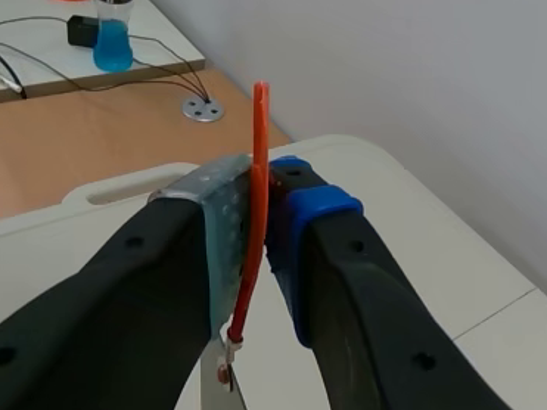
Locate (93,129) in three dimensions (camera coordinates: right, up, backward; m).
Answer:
(-0.284, 0.122, -0.932)

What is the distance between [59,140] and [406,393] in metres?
0.91

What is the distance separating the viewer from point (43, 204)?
79.7cm

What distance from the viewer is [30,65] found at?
1.00m

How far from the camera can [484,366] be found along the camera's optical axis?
468 mm

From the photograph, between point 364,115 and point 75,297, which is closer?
point 75,297

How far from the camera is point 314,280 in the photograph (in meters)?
0.10

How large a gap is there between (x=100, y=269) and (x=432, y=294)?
0.47 m

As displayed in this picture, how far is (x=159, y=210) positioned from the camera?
3.97 inches

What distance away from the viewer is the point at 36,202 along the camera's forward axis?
796 millimetres

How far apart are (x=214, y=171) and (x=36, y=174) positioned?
2.581 ft

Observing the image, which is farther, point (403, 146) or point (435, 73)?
point (403, 146)

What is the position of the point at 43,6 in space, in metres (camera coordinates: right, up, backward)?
(-0.459, 0.397, -1.159)

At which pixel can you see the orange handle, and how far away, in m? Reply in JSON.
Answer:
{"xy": [261, 186], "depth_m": 0.119}

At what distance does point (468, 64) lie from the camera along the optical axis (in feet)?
2.18

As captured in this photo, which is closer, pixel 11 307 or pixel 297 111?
pixel 11 307

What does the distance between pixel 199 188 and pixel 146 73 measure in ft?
3.31

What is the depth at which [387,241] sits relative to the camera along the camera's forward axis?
1.813 ft
